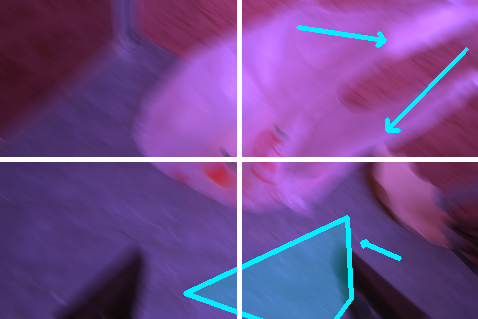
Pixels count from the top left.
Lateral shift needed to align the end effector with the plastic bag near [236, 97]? left: 0.3 cm
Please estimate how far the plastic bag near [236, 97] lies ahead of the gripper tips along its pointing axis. 17.8 cm
